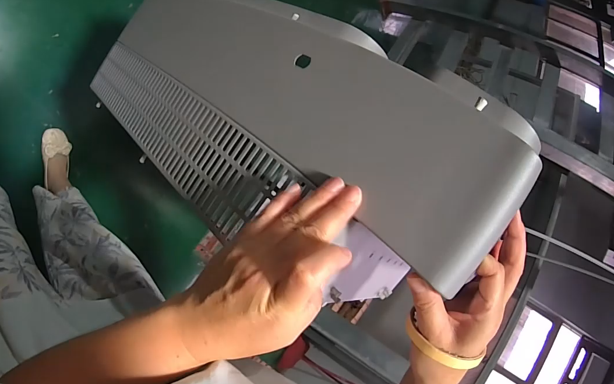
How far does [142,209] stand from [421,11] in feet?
6.899

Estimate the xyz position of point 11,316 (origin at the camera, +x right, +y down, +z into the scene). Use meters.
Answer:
(-0.342, 0.143, 0.295)

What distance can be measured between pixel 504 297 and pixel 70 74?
115.2cm

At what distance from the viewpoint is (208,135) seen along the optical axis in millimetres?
336

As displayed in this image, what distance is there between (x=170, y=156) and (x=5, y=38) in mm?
818

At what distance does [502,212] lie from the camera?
21.2 centimetres

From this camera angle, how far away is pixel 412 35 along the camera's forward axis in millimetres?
2192

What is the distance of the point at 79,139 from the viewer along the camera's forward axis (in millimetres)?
980

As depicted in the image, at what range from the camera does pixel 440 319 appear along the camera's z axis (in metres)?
0.241

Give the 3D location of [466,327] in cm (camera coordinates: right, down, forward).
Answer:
(12.4, 9.5, 23.7)

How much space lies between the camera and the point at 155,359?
21.3cm

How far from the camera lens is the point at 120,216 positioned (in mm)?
1202

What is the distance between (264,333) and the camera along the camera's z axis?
219 mm

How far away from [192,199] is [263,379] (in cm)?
17.5

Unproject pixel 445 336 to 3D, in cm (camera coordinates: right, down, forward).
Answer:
(10.9, 10.2, 23.9)

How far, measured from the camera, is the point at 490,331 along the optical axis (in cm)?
23.0
